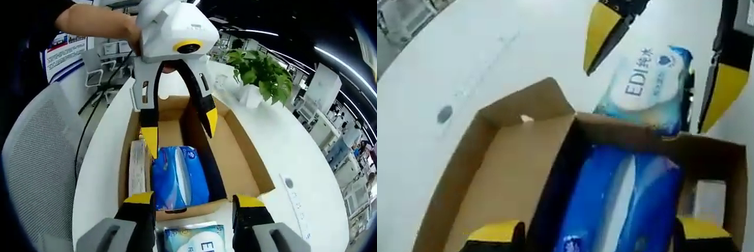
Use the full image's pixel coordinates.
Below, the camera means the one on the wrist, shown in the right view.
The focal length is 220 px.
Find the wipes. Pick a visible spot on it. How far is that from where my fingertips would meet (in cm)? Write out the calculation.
Where the fingertips would meet: at (588, 211), depth ≈ 12.4 cm
Wipes: at (652, 83), depth ≈ 22.8 cm
Ahead = object depth - fingertip depth = 22.8 - 12.4 = 10.4 cm
Right of the fingertips ≈ 6.5 cm
Down from the fingertips ≈ -9.7 cm
Straight-line distance = √(ahead² + right² + down²) = √(10.4² + 6.5² + (-9.7)²) = 15.6 cm
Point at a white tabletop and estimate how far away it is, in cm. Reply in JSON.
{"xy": [460, 42], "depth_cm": 48.0}
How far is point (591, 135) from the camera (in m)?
0.198
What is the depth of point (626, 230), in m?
0.159
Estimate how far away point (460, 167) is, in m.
0.236
